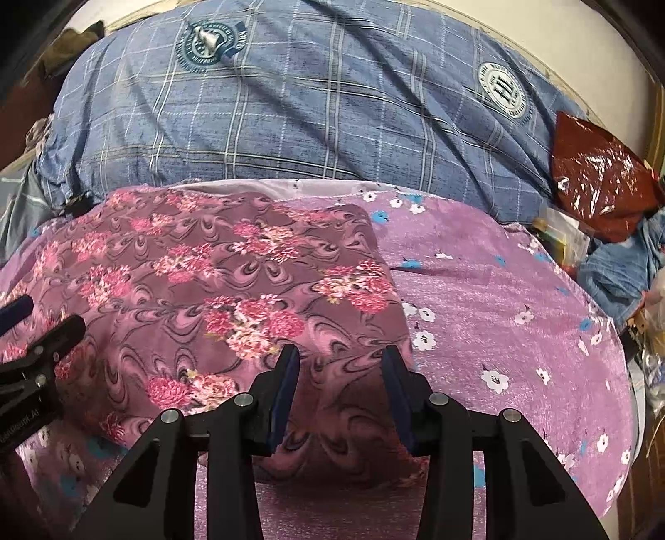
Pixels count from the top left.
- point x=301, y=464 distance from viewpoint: 0.102 m
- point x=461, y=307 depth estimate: 0.221 m
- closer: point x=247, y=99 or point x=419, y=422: point x=419, y=422
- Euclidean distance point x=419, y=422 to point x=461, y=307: 0.177 m
